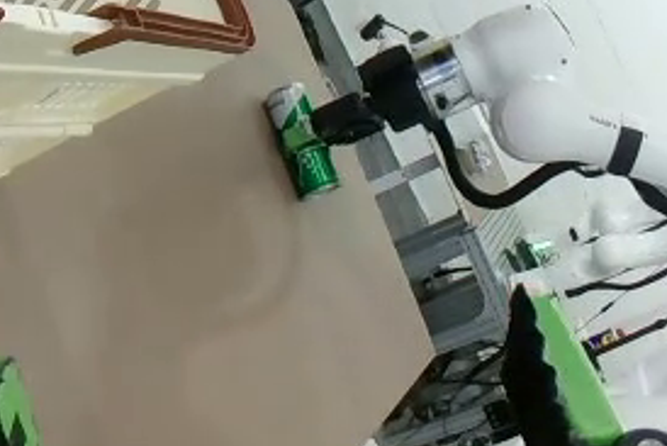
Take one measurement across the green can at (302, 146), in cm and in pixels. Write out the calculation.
Real size ~ 13.8 cm
Edges: (280, 87), (321, 194)
Apparent size = sqrt((321 - 280)**2 + (194 - 87)**2) = 115 px
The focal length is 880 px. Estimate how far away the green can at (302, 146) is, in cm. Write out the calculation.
Depth = focal length * real size / apparent size = 880 * 13.8 / 115 = 105.6 cm
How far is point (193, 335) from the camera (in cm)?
69.9
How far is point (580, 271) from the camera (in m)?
2.703
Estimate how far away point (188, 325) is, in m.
0.702
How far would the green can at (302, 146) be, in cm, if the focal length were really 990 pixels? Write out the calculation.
Depth = focal length * real size / apparent size = 990 * 13.8 / 115 = 118.8 cm
